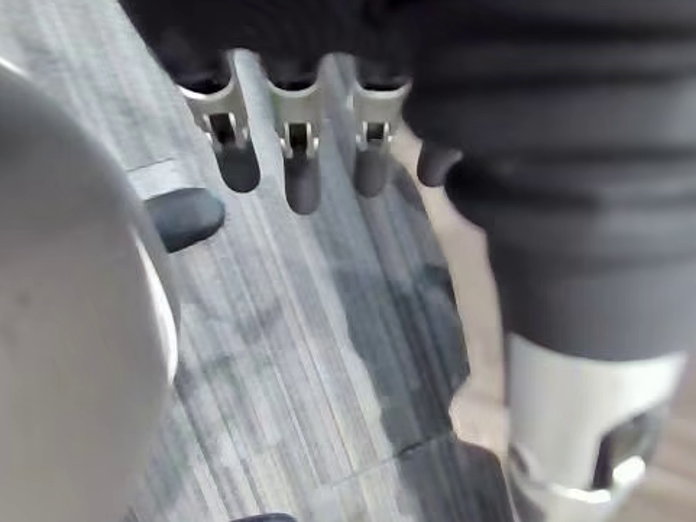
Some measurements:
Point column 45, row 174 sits 171mm from the camera.
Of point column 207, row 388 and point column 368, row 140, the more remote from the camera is point column 207, row 388.
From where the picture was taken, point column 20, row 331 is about 153mm away.
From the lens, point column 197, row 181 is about 553mm away.
